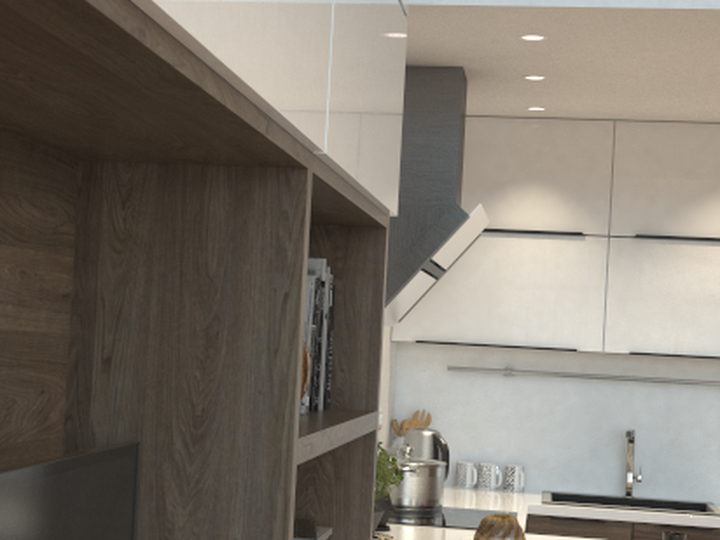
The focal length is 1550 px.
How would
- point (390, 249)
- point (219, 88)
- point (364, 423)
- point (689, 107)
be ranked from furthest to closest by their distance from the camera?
point (689, 107) → point (390, 249) → point (364, 423) → point (219, 88)

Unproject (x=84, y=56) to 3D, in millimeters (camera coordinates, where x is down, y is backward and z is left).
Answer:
(-176, -1275, 228)

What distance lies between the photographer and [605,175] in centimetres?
637

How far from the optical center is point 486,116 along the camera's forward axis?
6.44 m

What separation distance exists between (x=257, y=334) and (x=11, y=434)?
0.36 metres

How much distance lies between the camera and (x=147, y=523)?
2043 mm

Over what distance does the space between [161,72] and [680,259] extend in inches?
204

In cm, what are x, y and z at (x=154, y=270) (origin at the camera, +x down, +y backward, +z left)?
(0, -206, 27)

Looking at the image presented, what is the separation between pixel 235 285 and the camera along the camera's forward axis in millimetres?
2044

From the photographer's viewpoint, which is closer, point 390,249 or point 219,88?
point 219,88

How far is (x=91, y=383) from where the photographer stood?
2061 mm

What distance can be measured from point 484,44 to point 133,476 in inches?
127

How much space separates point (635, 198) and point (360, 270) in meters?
3.51

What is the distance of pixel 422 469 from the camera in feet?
17.8

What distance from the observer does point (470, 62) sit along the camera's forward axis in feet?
17.2

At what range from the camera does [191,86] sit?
1.40 m

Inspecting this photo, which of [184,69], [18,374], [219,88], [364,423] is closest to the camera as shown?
[184,69]

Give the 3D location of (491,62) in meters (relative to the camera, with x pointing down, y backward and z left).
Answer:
(-0.69, -5.22, -0.44)

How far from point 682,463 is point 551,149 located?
4.73ft

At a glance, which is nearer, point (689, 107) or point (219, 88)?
point (219, 88)

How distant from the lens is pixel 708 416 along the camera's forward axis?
6.58 meters

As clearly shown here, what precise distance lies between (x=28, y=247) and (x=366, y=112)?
0.75 m

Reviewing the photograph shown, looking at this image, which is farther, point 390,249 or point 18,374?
point 390,249
